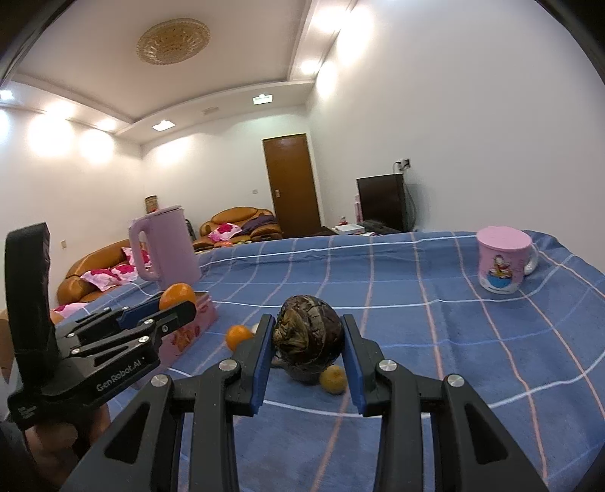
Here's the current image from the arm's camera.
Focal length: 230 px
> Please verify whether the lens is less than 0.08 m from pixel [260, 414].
no
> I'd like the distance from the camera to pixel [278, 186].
4.36 m
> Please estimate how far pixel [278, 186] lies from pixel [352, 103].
2.52 m
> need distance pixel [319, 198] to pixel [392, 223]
3.01 m
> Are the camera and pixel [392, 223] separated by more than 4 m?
no
